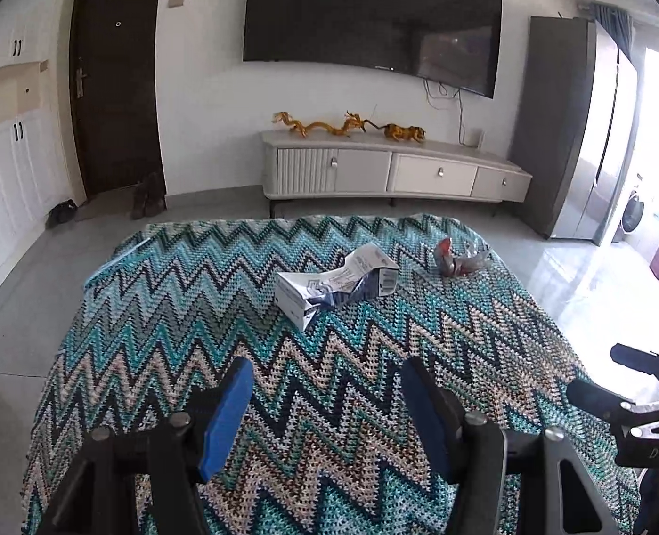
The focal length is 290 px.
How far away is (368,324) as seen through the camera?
0.285 metres

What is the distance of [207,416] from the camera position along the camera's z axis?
6.9 centimetres

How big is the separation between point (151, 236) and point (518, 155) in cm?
239.7

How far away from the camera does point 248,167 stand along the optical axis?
4.988 feet

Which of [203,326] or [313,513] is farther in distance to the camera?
[203,326]

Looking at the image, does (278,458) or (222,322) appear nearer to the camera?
(278,458)

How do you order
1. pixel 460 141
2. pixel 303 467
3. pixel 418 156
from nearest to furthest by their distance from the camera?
pixel 303 467
pixel 418 156
pixel 460 141

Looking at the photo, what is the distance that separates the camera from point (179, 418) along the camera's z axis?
6.6 cm

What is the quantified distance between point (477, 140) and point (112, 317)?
7.293 feet

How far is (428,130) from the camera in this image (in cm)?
164.2

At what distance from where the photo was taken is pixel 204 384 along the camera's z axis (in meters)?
0.210

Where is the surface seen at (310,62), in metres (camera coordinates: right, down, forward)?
(-0.099, -1.081, 1.245)

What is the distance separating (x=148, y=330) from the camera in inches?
9.69

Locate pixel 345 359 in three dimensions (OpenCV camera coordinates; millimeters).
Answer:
(14, 81, 248)

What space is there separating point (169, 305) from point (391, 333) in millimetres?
236

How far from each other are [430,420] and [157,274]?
34.4cm

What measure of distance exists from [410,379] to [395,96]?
5.801 feet

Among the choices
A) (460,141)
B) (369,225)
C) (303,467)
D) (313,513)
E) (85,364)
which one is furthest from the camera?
(460,141)

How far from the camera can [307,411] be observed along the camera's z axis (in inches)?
8.02

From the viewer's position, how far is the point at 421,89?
1.480 metres

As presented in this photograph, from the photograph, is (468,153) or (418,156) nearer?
(418,156)

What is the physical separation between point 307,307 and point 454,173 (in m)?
1.618

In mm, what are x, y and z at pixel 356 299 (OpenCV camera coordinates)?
(30, 35, 311)
